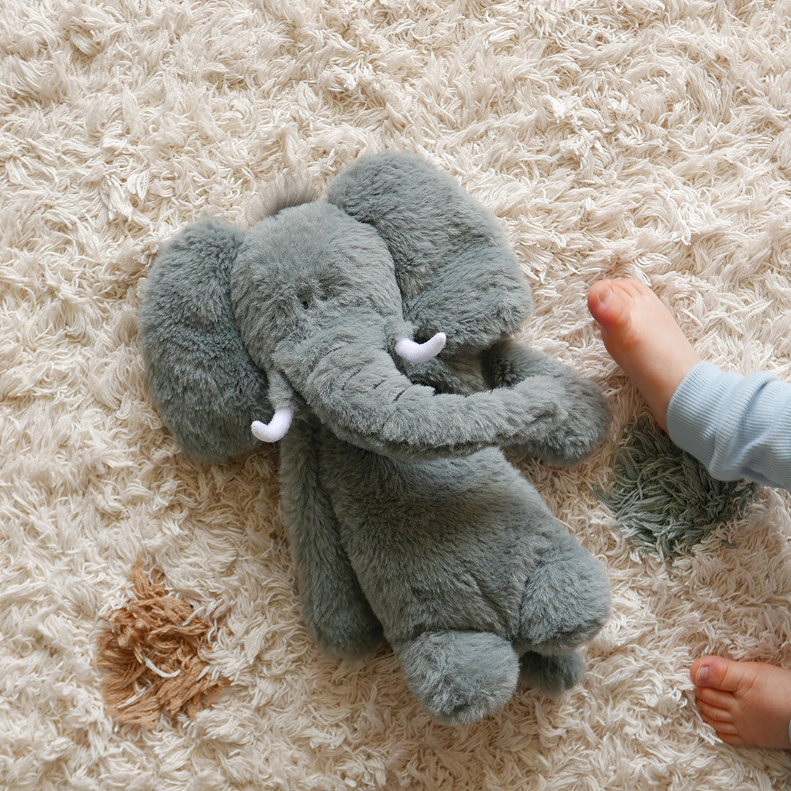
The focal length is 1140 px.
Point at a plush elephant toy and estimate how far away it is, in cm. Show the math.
Pixel: (389, 425)
Opposite edges: (275, 212), (547, 691)
Apparent span = √((547 − 275)² + (691 − 212)²) = 551 px
Actual span ≈ 34.0 cm
Distance = focal length × actual span / apparent span = 1140 × 34.0 / 551 = 70.3 cm
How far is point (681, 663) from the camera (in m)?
0.762
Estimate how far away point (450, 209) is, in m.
0.707
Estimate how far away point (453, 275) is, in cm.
70.1
